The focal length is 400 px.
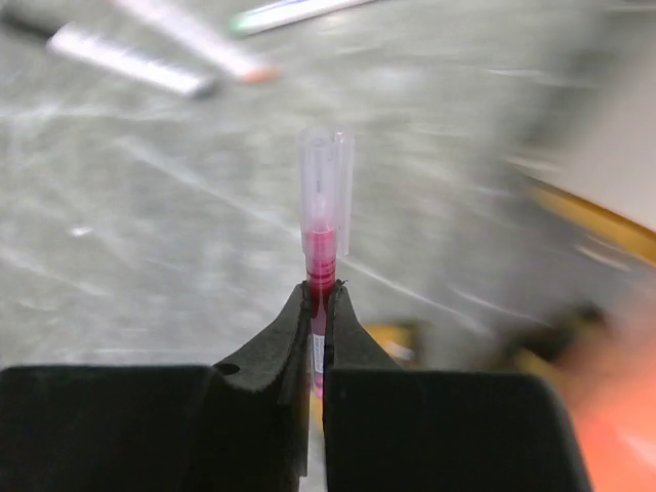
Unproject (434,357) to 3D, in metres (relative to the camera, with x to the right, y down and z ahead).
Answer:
(0.104, 0.120, 0.424)

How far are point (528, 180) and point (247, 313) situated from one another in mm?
274

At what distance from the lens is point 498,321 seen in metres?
0.417

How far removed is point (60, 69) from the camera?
259 mm

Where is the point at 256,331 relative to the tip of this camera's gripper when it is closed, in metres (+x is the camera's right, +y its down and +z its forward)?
(-0.068, 0.063, 0.224)

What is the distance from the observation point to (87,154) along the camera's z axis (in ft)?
0.932

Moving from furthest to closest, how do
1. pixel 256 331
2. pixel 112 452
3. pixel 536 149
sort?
1. pixel 256 331
2. pixel 536 149
3. pixel 112 452

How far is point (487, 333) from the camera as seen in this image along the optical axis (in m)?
0.422

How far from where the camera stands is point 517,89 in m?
0.313

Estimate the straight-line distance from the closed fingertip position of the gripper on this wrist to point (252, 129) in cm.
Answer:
18.6

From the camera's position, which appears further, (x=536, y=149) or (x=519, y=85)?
(x=536, y=149)

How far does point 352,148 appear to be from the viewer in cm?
31.0

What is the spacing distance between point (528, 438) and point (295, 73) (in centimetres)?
29.0

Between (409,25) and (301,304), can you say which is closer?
(301,304)

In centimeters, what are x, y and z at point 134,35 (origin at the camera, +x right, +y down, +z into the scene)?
(-13.0, -13.5, 25.8)

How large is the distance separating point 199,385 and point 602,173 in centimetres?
22.9

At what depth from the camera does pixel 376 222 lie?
344 millimetres

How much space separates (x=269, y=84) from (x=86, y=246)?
190mm

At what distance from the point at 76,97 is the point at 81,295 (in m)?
0.159

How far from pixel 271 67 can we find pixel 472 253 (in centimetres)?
23.7

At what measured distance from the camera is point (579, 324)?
1.344 ft

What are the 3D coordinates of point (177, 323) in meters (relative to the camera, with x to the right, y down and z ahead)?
(-0.140, 0.071, 0.356)

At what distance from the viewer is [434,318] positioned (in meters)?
0.401

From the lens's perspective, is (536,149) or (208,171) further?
(536,149)

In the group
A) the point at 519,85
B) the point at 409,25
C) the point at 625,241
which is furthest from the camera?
the point at 519,85

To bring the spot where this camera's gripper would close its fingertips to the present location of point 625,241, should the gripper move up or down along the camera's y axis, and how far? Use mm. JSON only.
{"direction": "up", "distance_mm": 20}

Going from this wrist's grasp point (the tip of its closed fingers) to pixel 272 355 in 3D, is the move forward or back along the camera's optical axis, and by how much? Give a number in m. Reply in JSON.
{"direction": "back", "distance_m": 0.066}
